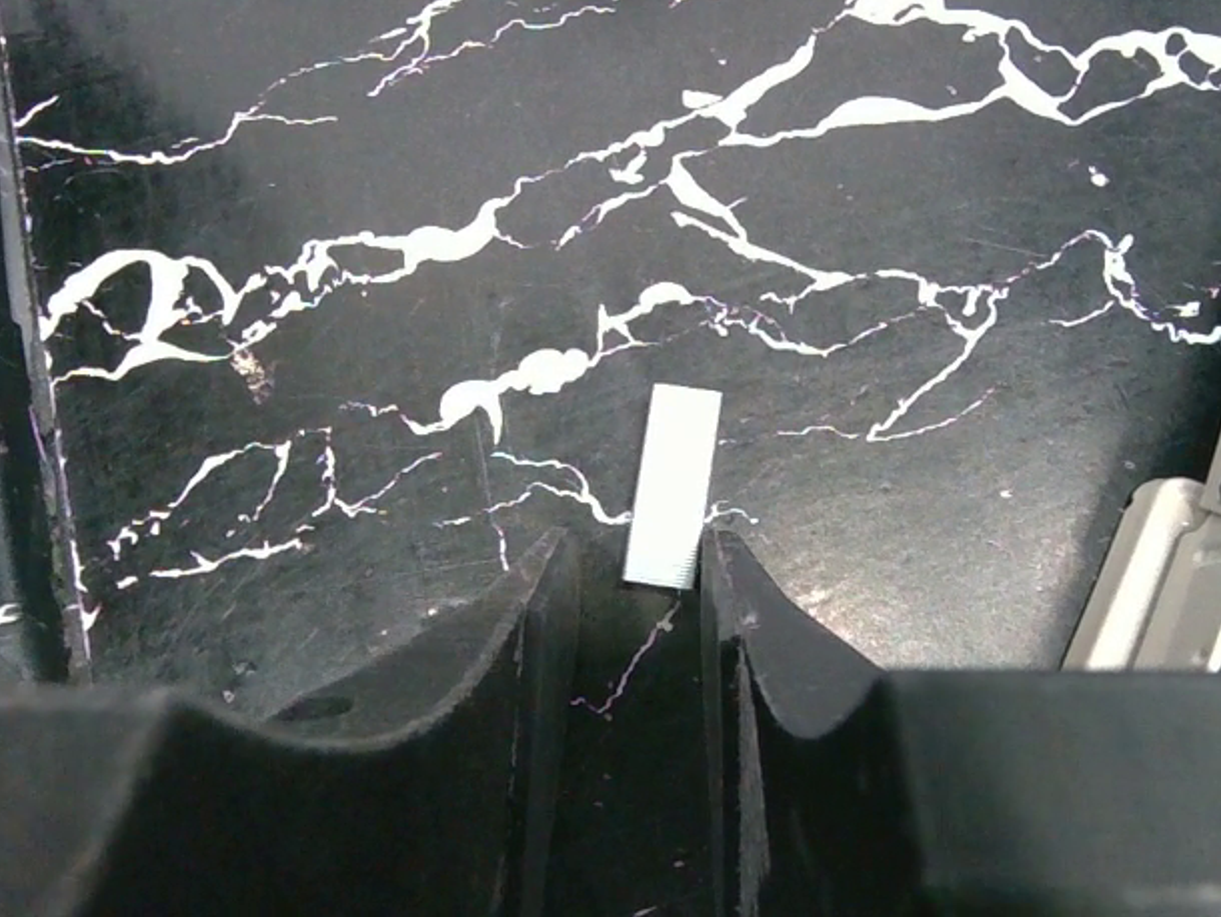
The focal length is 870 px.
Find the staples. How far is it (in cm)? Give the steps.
Location: (673, 479)
Edge pixels: (657, 585), (689, 387)
Apparent size = sqrt((689 - 657)**2 + (585 - 387)**2) = 201 px
True size ~ 3.7 cm
Depth = focal length * true size / apparent size = 870 * 3.7 / 201 = 16.0 cm
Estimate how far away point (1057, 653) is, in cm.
15.1
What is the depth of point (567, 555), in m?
0.143
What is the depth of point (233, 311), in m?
0.166
